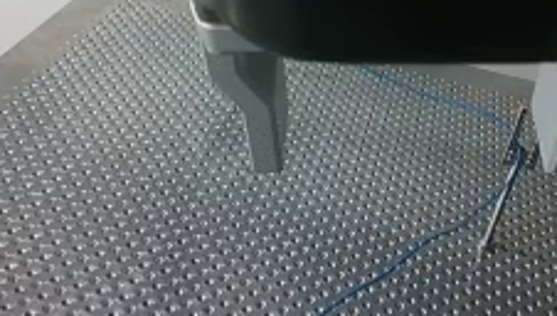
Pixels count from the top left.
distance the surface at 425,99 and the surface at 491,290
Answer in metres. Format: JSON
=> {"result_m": 0.341}
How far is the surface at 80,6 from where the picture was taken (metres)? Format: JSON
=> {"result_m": 1.056}
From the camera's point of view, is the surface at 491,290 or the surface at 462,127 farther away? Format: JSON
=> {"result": "surface at 462,127"}
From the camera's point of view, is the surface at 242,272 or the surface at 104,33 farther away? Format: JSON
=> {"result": "surface at 104,33"}
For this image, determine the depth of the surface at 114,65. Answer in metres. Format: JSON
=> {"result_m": 0.942}
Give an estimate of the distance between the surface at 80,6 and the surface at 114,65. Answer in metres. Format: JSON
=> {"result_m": 0.165}
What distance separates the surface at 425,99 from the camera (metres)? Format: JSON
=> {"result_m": 0.983}
